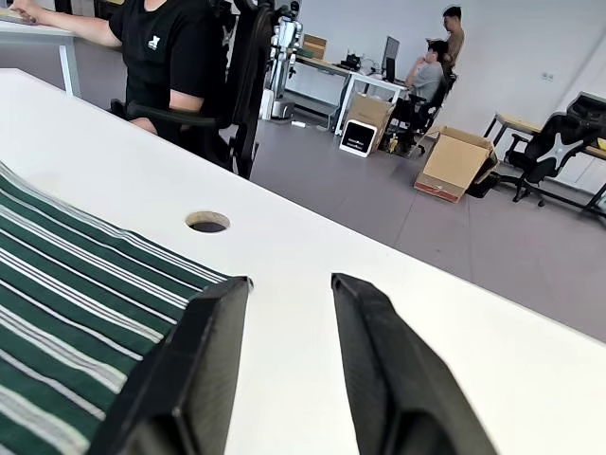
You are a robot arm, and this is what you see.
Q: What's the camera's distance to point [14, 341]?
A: 7.4 in
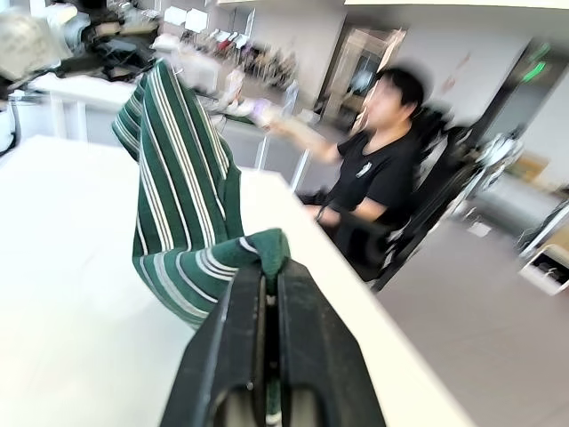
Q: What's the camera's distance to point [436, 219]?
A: 37.0 in
